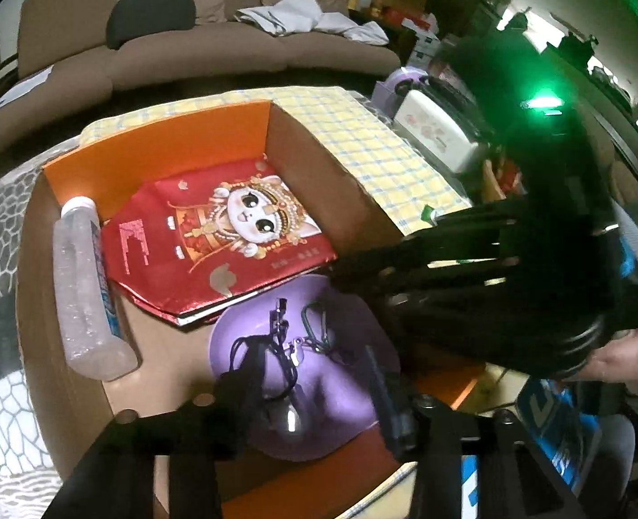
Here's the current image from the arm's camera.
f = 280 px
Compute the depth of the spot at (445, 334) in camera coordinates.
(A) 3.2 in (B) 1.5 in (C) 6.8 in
A
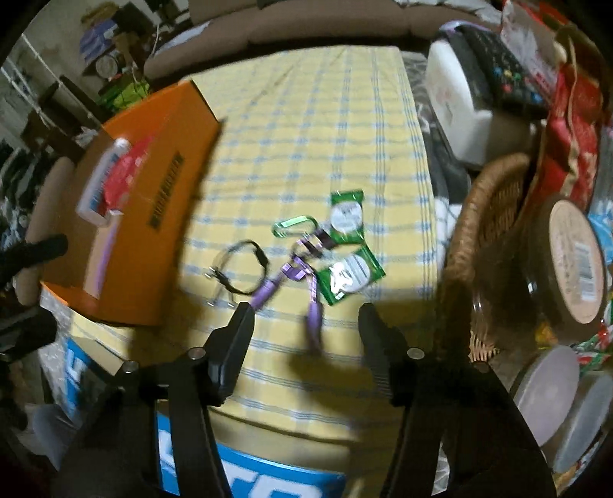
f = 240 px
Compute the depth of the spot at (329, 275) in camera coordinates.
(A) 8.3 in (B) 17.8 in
A
